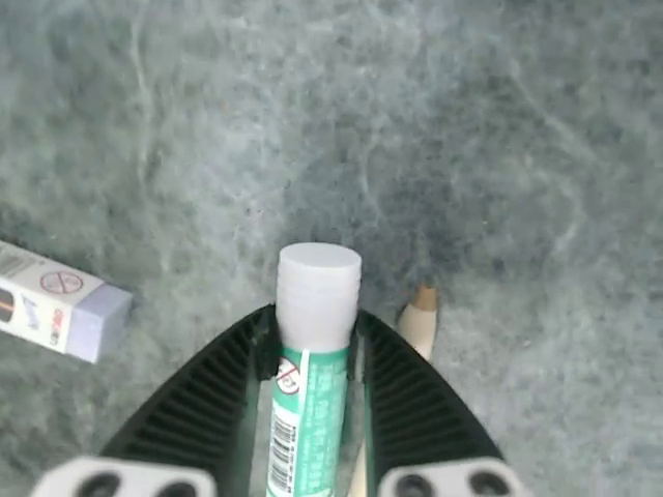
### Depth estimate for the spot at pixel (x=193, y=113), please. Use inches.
4.6

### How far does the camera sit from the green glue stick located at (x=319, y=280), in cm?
10.8

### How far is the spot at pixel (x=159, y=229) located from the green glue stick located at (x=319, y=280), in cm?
5.0

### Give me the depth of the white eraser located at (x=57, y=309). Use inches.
4.7

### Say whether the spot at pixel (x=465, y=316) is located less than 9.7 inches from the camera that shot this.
Yes

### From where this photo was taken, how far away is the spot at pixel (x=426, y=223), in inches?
4.8

